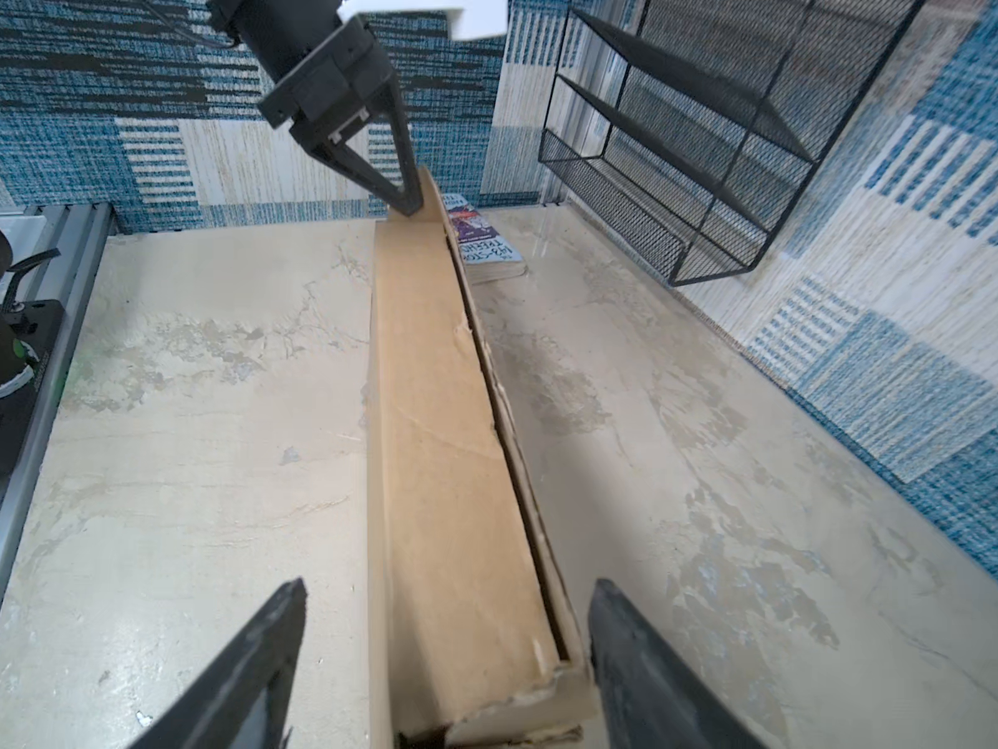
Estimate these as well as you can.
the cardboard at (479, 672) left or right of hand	right
